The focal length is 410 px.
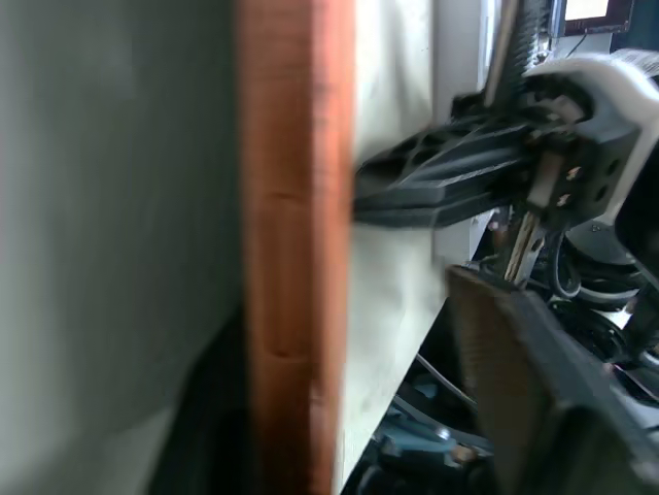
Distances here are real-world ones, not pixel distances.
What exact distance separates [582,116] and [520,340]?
0.328ft

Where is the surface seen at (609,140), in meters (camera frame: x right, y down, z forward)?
(0.083, -0.032, 0.119)

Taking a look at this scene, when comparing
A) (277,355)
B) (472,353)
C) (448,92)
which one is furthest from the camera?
(448,92)

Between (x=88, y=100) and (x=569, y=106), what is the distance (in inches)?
5.50

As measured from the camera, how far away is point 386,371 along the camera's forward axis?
0.191 m

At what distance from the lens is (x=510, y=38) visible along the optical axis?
13.5cm

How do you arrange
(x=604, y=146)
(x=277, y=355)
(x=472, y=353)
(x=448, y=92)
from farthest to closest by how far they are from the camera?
(x=448, y=92) → (x=604, y=146) → (x=472, y=353) → (x=277, y=355)

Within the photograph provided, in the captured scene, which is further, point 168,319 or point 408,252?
point 408,252

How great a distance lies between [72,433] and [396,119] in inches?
5.41

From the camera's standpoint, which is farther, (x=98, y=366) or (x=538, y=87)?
(x=538, y=87)

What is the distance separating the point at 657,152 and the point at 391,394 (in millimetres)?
146

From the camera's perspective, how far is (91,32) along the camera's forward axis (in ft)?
0.197

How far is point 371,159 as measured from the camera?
0.126m

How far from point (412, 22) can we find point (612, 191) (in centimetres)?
9.3

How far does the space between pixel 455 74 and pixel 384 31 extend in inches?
2.88

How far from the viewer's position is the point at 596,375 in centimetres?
6.6

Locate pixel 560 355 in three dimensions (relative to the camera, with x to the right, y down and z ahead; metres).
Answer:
(0.038, 0.017, 0.066)

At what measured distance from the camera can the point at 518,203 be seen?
0.140m

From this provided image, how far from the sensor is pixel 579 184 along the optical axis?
0.418 feet

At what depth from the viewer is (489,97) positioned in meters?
0.145

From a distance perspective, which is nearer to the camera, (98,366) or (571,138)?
(98,366)

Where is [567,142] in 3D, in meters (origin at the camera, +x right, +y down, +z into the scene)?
(0.072, -0.032, 0.121)

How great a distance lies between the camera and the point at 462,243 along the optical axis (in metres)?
0.236
